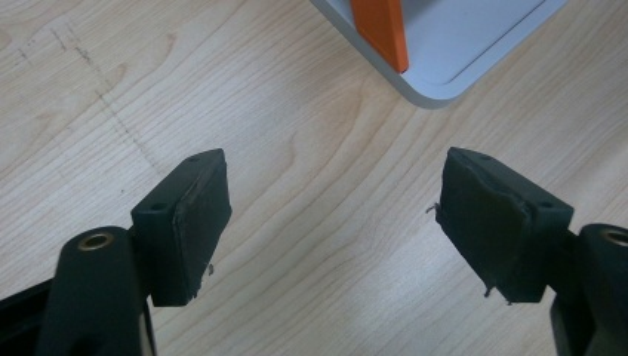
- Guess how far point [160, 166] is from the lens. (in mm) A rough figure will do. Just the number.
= 178
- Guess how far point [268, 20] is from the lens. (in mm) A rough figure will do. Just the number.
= 202
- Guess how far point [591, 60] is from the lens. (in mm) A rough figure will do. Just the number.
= 209
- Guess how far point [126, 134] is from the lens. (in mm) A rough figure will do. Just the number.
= 181
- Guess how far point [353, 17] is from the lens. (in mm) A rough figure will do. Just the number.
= 192
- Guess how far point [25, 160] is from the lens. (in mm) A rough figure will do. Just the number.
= 174
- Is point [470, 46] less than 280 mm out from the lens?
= yes
